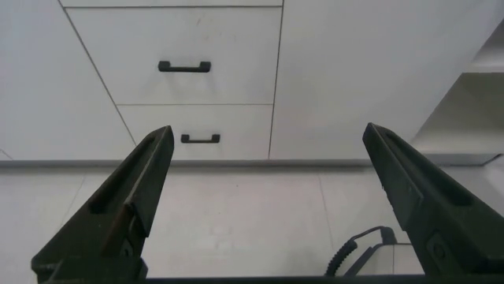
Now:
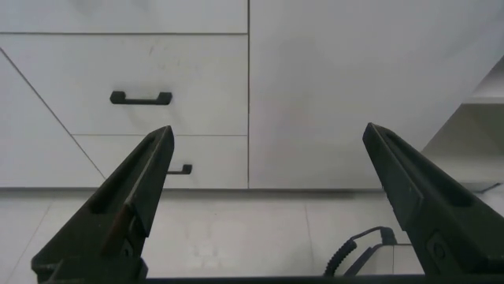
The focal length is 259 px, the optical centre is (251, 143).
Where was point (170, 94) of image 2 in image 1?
[209, 63]
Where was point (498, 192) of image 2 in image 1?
[498, 165]
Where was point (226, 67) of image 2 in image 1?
[260, 37]
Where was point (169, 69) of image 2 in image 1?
[211, 40]
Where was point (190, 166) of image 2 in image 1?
[218, 136]
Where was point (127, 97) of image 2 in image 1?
[172, 65]
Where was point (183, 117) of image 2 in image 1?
[218, 86]
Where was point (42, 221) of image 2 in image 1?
[78, 193]
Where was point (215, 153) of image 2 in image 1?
[242, 122]
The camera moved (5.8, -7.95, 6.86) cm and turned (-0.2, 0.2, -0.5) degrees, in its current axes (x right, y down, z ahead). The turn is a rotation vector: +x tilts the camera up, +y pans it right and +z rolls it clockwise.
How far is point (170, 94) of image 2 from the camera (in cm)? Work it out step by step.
Same point in image 1: (209, 63)
Lens distortion: small
Corrected for the turn = (209, 63) rotated by (0.2, -0.2, 0.5) degrees = (209, 62)
Shift in x = 209 − 170 = 39 px
Pixels from centre = 209 − 251 = -42 px
Depth = (focal length × move right − pixels from centre × move ahead) ÷ shift = (259 × 5.8 − (-42) × 6.86) ÷ 39 = (1502.2 − (-288.12)) ÷ 39 = 1790.32 ÷ 39 = 45.9 cm
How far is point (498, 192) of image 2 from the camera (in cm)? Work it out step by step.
Same point in image 1: (498, 165)
Lens distortion: too large to triangulate
Depth ≈ 78.4 cm
